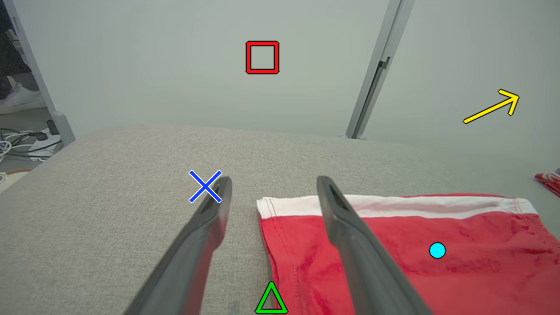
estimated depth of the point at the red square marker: 24.0in
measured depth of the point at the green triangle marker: 6.9in
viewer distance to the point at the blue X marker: 10.6in
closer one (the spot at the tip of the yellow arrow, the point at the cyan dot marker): the point at the cyan dot marker
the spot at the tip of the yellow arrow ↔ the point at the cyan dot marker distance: 35.0in
